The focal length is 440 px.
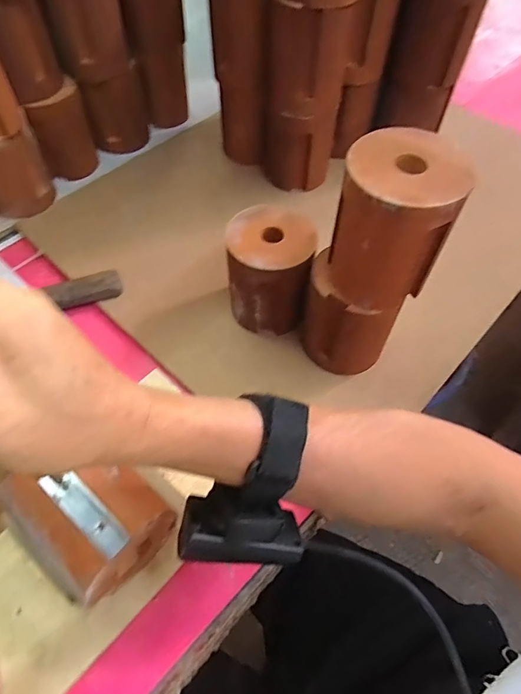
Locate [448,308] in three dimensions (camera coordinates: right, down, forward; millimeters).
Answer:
(280, -58, 654)

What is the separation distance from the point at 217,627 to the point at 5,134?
1.625ft

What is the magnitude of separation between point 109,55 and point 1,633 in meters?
0.57

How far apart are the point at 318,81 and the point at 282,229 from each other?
0.586ft

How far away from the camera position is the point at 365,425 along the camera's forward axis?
255 millimetres

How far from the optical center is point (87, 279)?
46.4cm

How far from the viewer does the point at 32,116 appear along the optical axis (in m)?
0.48

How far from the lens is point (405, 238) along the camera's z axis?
28.0 cm

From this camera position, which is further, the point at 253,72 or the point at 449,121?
the point at 449,121

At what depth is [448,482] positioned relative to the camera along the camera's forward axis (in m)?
0.25

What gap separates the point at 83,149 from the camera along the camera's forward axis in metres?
0.56

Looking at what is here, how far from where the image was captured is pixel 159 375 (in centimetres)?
42.4

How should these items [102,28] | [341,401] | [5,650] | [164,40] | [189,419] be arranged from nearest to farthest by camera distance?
1. [189,419]
2. [5,650]
3. [341,401]
4. [102,28]
5. [164,40]

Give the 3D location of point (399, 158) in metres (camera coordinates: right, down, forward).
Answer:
(0.088, -0.119, 0.276)

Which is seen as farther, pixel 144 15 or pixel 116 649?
pixel 144 15

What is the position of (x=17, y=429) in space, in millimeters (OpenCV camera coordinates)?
(-91, 31, 163)

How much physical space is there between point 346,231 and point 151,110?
430 mm

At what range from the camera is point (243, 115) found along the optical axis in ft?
1.70

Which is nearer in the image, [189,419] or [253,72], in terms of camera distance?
[189,419]

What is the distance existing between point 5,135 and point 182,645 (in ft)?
1.62

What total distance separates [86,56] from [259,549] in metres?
0.54

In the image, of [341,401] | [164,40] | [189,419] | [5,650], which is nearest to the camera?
[189,419]

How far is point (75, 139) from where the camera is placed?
1.774ft
